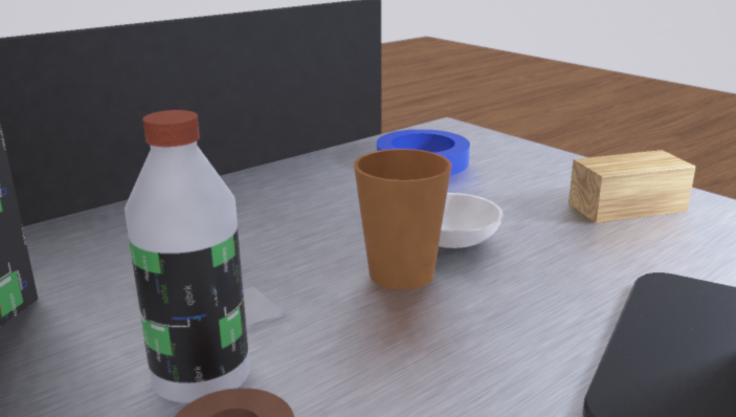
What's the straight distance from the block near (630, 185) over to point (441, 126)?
36.2 cm
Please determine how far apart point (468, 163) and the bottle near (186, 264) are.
49.9 cm
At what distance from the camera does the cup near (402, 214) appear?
55.5 cm
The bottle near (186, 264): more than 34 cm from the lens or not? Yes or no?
Yes
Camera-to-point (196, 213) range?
41.7 cm
